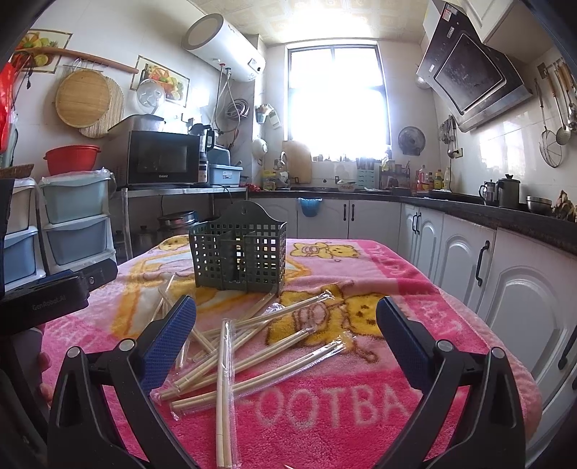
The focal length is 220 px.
1. Which is nearest the camera out of the spot at column 195, row 334 and the spot at column 326, row 53?
A. the spot at column 195, row 334 B. the spot at column 326, row 53
A. the spot at column 195, row 334
2. Relative to the camera, is the spot at column 405, row 131 nearer than the spot at column 199, row 227?
A. No B. Yes
A. No
3. Less than 0.3 m from the camera: is that where the spot at column 334, row 254 is?
A. No B. Yes
A. No
4. What distance separates the spot at column 183, row 90 from the camera?
A. 1.4 m B. 0.7 m C. 2.6 m D. 4.9 m
A. 1.4 m
5. Checking: how far is the spot at column 329, row 148 from my camera right now?
A. 12.6 m B. 3.9 m C. 2.2 m D. 7.0 m
C. 2.2 m
6. How much is the distance from the spot at column 326, row 53 to the spot at column 405, row 131?
A. 1.4 m B. 2.9 m C. 5.9 m
A. 1.4 m
7. So how far is the spot at column 334, row 254 from the spot at column 183, row 90?
A. 1.0 m B. 1.7 m
B. 1.7 m
